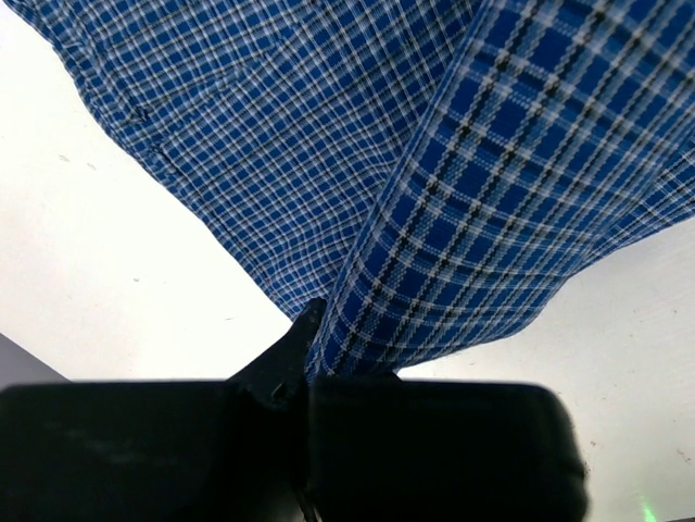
(1) From the camera's point of view, which is nearer: the surface at 109,103 or the surface at 594,449?
Solution: surface at 109,103
(2) Find which of the surface at 648,253 and the surface at 43,223 lies farther from the camera.
Solution: surface at 43,223
(3) Check which of the surface at 66,434 and the surface at 116,154 is farther from the camera.
Solution: surface at 116,154
(4) If I'm looking through this camera, how far away is the surface at 517,458, in centimetres? Leave out the unit.
Solution: 3.0
